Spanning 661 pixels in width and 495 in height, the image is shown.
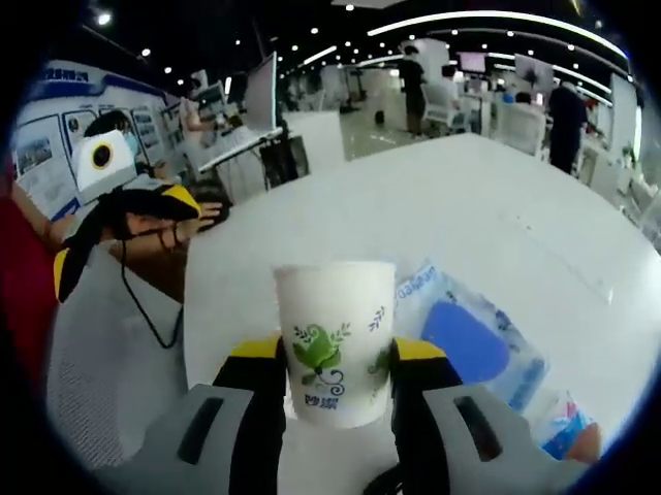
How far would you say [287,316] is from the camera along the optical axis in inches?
3.66

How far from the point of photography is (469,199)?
0.39 metres

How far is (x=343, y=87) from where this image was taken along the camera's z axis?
4.04 meters

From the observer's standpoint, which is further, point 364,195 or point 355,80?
point 355,80

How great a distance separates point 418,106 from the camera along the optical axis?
275.6 centimetres

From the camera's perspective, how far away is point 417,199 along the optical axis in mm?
418

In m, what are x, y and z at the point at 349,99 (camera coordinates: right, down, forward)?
(0.327, -3.323, 4.270)

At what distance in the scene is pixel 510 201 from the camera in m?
0.36

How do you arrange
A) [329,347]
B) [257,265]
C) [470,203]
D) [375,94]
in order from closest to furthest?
[329,347]
[257,265]
[470,203]
[375,94]

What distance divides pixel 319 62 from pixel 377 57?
4.153ft

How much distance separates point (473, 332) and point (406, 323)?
7.7 centimetres

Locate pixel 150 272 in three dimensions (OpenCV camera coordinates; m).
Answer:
(-0.500, 0.079, 0.433)

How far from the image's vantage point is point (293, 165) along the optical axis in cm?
84.0

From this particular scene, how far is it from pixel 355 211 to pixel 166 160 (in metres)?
4.06

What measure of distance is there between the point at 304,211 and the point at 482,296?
1.186 feet

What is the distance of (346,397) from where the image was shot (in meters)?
0.08

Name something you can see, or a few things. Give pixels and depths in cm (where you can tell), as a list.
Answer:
- white table [413,206]: 40.0 cm
- grey chair [93,351]
- blue package [470,345]: 17.3 cm
- white paper cup [333,335]: 8.4 cm
- small blue packet [563,428]
